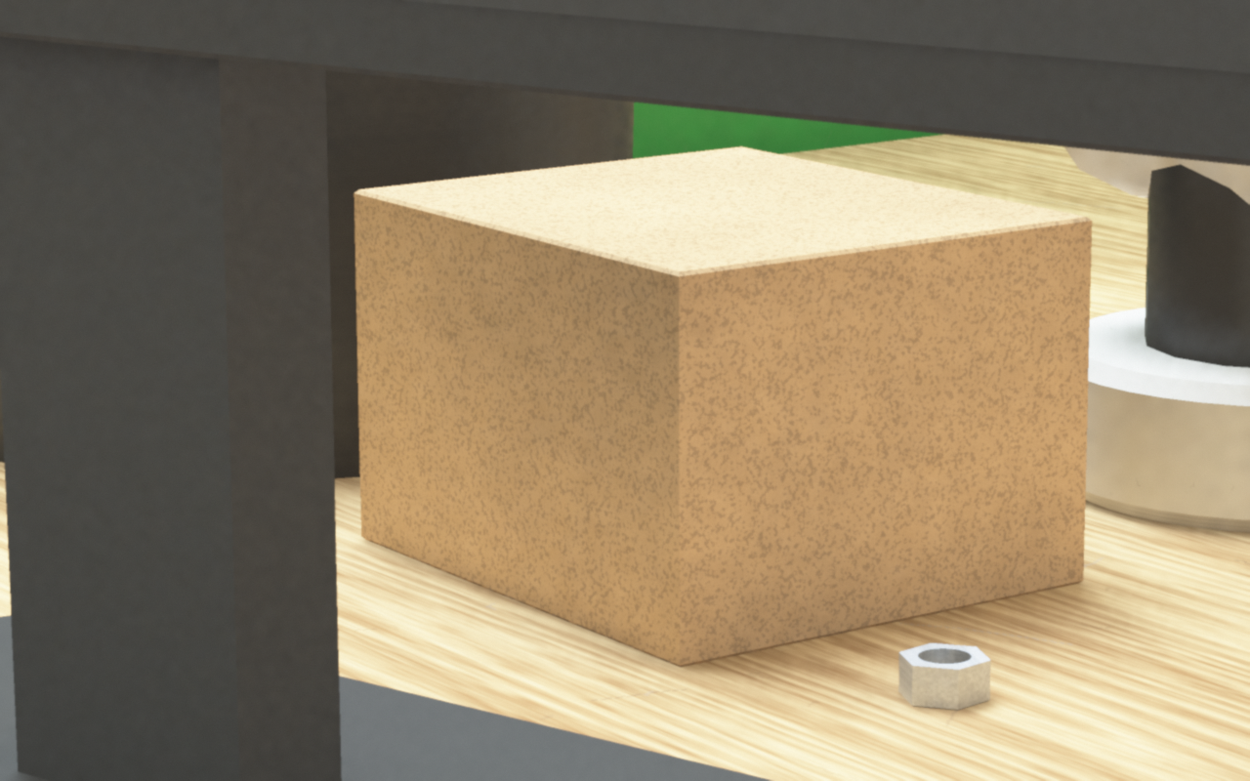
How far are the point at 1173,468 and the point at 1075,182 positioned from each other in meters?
0.506

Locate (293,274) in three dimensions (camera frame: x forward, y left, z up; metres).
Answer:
(0.595, 0.055, 0.019)

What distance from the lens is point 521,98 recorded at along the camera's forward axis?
0.892m

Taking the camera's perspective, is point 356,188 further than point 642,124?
No

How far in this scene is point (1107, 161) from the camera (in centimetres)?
87.3

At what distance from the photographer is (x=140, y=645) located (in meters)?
0.611

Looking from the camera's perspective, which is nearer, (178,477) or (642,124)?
(178,477)

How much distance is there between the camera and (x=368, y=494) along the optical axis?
82.5 centimetres

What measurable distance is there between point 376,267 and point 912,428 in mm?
134

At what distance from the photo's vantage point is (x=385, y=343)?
81.0cm

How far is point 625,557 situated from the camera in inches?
29.15

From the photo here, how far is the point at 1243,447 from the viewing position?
82.5cm

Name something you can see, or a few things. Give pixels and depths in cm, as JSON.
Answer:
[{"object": "box", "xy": [724, 394], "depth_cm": 72.3}]

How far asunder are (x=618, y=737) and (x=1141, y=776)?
100mm

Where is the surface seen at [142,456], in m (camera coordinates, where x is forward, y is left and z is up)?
(0.602, 0.081, -0.011)

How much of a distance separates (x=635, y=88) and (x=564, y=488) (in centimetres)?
25.4

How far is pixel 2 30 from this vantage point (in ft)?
1.939

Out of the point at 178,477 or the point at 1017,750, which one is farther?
the point at 1017,750
